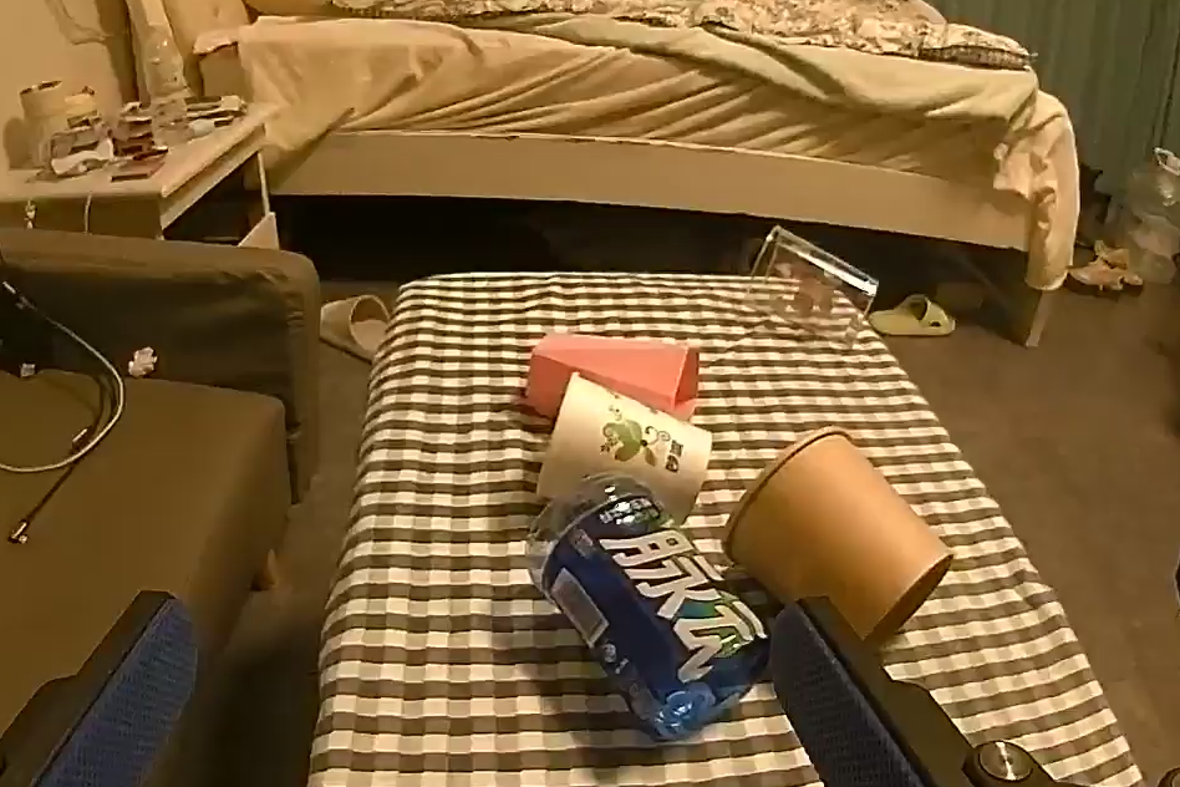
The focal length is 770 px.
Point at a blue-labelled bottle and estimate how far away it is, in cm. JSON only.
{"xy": [672, 636], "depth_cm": 27.5}
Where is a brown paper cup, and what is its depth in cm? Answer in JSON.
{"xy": [818, 524], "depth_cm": 31.3}
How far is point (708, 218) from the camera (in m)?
1.79
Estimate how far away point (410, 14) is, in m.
1.47
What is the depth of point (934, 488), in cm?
42.5
